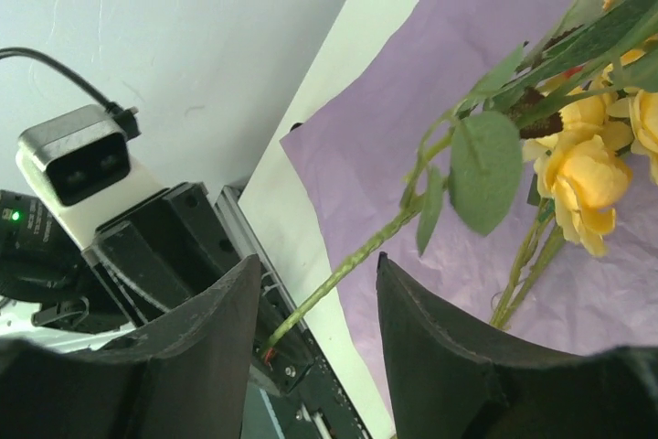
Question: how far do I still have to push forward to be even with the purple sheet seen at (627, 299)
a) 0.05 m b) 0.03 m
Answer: a)

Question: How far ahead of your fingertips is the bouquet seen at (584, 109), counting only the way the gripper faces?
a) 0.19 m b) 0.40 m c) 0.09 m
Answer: c)

